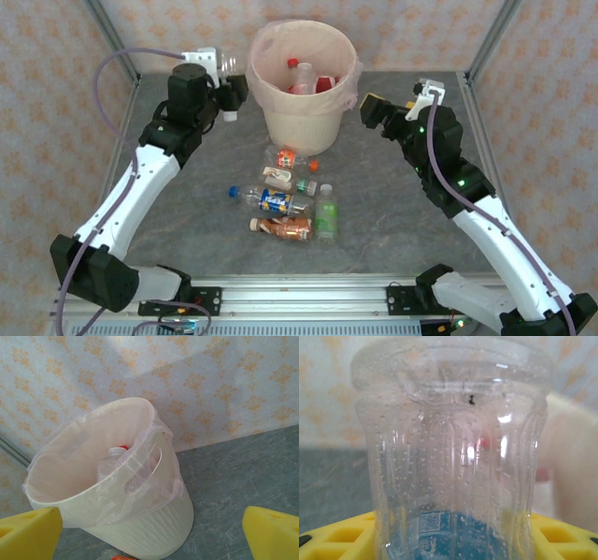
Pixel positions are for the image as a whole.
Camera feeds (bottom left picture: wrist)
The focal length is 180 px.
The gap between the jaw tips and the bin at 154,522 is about 23 centimeters.
